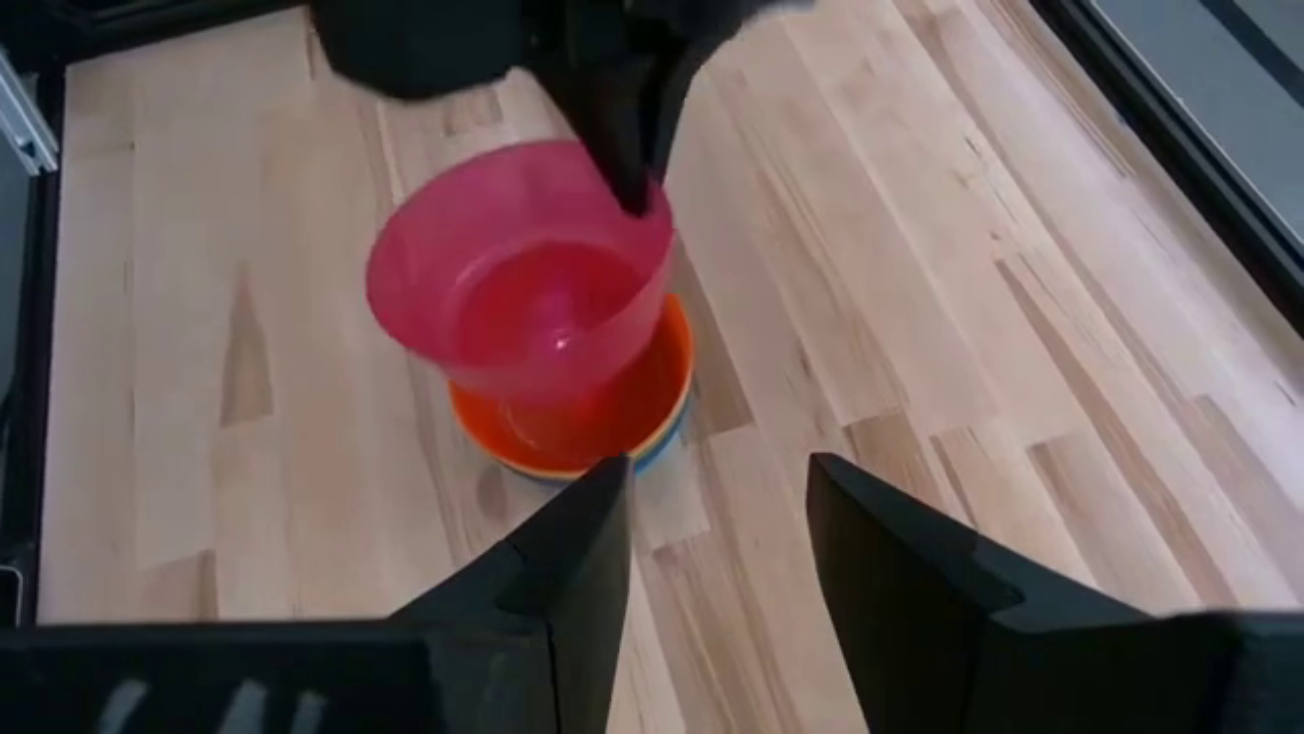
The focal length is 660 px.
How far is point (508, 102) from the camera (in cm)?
48.6
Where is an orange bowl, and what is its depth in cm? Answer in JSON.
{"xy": [551, 439], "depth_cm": 33.2}
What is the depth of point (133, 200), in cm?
46.5
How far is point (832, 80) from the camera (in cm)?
48.1
